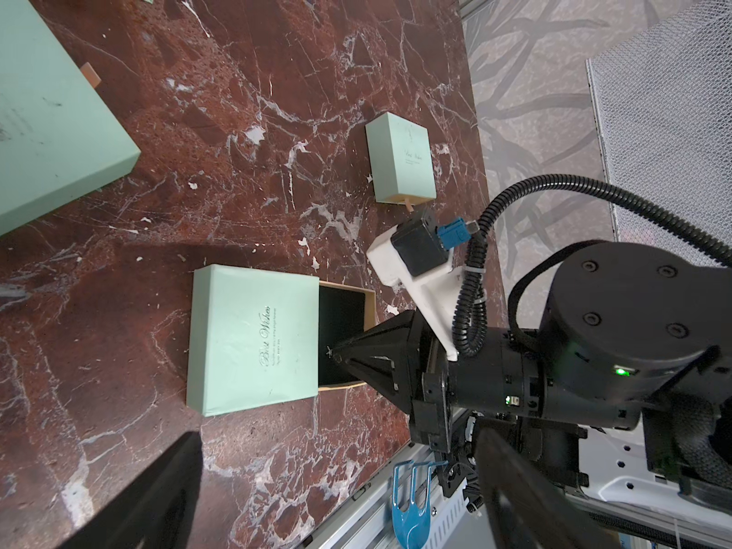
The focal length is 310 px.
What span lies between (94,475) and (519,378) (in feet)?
0.862

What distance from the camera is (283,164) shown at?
0.945ft

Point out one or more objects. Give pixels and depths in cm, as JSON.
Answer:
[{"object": "earring", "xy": [329, 352], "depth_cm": 28.1}]

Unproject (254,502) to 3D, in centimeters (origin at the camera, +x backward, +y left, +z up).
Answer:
(-23.3, 8.8, -16.7)

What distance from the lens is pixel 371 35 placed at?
0.423 m

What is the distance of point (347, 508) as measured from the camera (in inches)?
12.02

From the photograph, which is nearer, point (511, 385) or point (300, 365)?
point (511, 385)

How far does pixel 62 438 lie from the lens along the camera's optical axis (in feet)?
0.508

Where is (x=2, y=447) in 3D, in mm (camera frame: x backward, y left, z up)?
(-138, 183, -82)

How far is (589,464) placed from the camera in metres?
0.370

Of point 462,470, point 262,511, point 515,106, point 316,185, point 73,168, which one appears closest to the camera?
point 73,168

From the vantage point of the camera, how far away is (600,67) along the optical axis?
55.1 cm

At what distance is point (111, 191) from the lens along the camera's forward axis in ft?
0.599

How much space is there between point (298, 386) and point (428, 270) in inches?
5.06

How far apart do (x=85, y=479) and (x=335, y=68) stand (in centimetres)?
40.8

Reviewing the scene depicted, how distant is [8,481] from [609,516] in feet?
2.929

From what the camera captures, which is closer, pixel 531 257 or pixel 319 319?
pixel 319 319

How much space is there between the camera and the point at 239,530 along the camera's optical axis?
0.223 m
